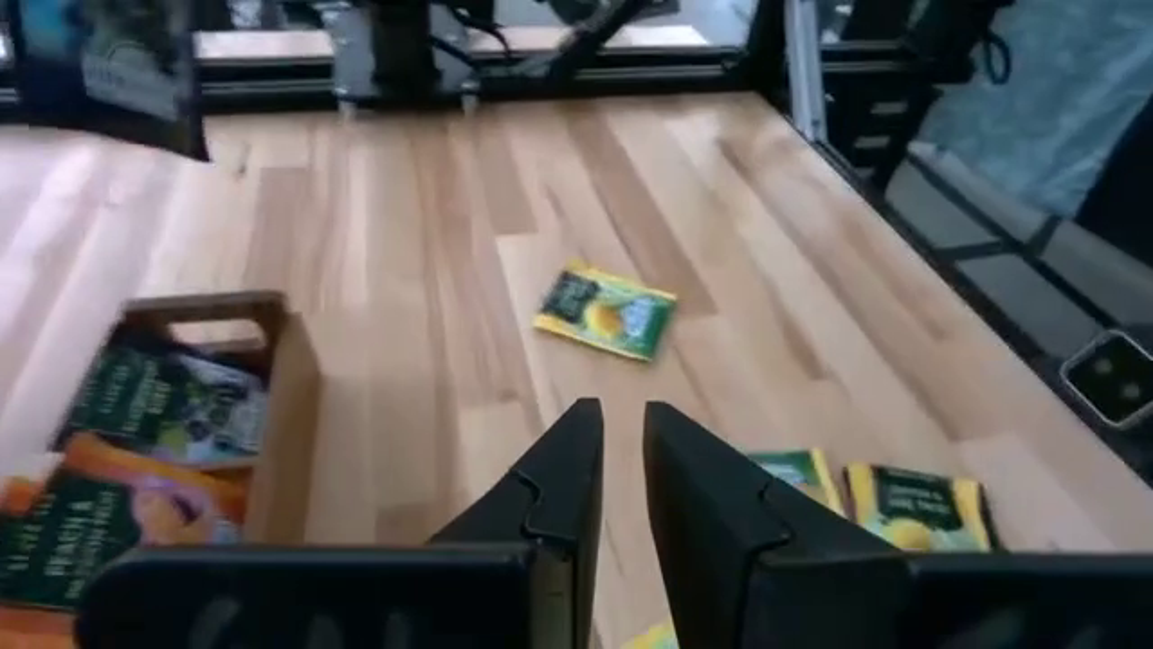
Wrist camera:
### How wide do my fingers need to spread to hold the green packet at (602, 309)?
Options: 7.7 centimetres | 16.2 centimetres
7.7 centimetres

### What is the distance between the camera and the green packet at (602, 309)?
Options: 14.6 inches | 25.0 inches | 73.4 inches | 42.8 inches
14.6 inches

